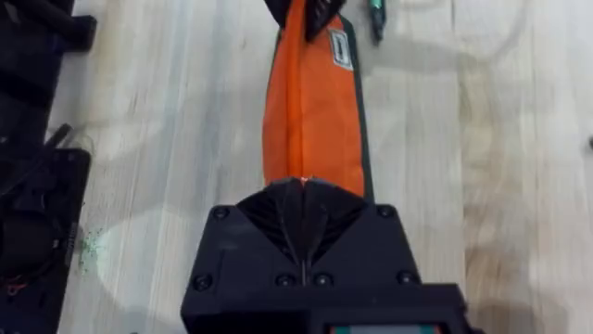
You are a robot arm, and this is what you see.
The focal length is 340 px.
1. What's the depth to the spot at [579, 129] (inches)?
11.0
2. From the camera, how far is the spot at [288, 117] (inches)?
9.2
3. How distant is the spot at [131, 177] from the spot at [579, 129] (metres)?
0.419
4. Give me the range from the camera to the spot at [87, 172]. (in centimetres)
37.2
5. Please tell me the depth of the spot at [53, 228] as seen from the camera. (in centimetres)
34.3
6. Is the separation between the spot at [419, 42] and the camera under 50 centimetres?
Yes.
